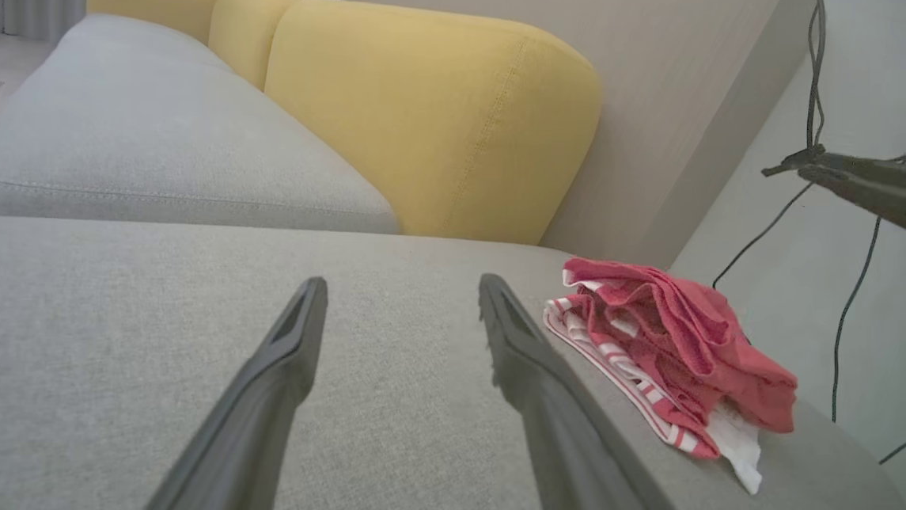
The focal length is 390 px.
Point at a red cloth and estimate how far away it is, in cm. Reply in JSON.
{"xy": [693, 363], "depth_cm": 24.2}
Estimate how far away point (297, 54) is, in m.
1.161
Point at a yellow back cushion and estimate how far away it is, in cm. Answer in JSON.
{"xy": [447, 97], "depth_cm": 64.2}
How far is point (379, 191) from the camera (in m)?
0.775
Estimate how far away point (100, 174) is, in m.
0.412
